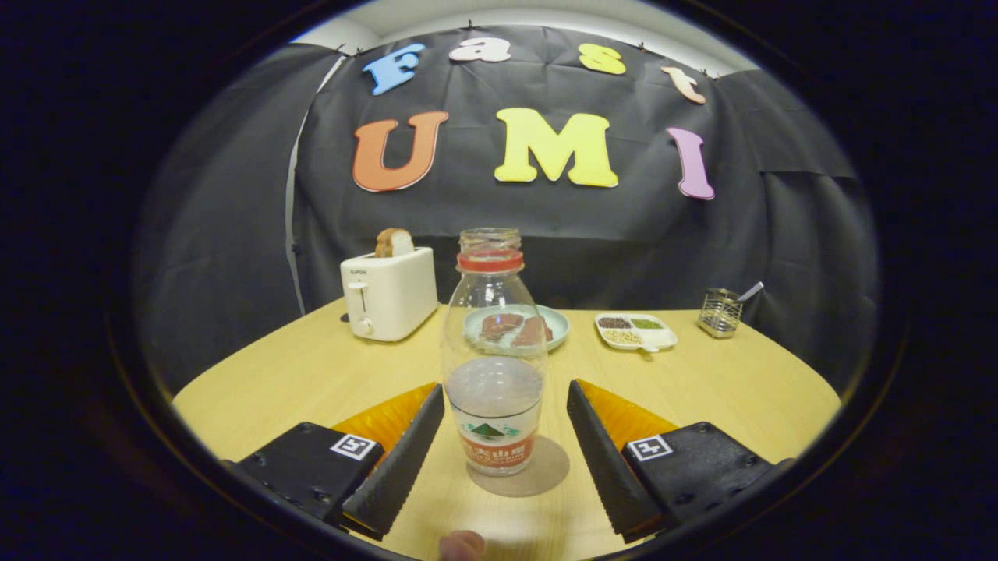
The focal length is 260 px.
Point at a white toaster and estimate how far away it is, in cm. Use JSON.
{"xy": [390, 283], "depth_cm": 38.8}
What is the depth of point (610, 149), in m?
0.588
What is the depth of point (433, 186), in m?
0.611
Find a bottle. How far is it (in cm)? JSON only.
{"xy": [493, 341], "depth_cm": 11.7}
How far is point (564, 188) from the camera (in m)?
0.610
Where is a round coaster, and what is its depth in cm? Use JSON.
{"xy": [546, 470], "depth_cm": 18.1}
